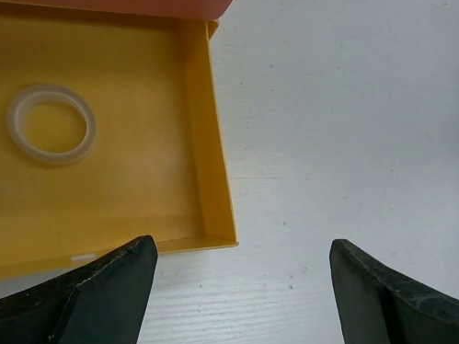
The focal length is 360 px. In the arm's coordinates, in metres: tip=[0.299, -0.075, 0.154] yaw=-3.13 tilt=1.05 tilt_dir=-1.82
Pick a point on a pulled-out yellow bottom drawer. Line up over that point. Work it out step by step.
Pulled-out yellow bottom drawer: at (152, 178)
Where the gripper would land: (185, 245)
Gap right in the image ≈ -0.017 m
Gap up in the image ≈ 0.048 m
Image right, in the arm's axes = (cos(yaw), sin(yaw)) = (cos(-3.13), sin(-3.13)) = (-1.000, -0.012)
Image up, in the arm's axes = (-sin(yaw), cos(yaw)) = (0.012, -1.000)
Move = gap right * image right + gap up * image up = -0.017 * (-1.000, -0.012) + 0.048 * (0.012, -1.000) = (0.018, -0.048) m
New position = tip + move = (0.299, -0.075) + (0.018, -0.048) = (0.317, -0.123) m
Length of the move = sqrt(0.018^2 + (-0.048)^2) = 0.051 m
Lined up to begin with (within 0.02 m)? 0.051 >= 0.02, so no
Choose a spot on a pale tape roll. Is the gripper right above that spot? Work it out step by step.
Pale tape roll: at (39, 94)
Where the gripper would land: (185, 245)
Gap right in the image ≈ -0.095 m
Gap up in the image ≈ 0.099 m
Image right, in the arm's axes = (cos(yaw), sin(yaw)) = (cos(-3.13), sin(-3.13)) = (-1.000, -0.012)
Image up, in the arm's axes = (-sin(yaw), cos(yaw)) = (0.012, -1.000)
Move = gap right * image right + gap up * image up = -0.095 * (-1.000, -0.012) + 0.099 * (0.012, -1.000) = (0.096, -0.098) m
New position = tip + move = (0.299, -0.075) + (0.096, -0.098) = (0.395, -0.173) m
Length of the move = sqrt(0.096^2 + (-0.098)^2) = 0.137 m
Lined up (within 0.02 m)? 0.137 >= 0.02, so no
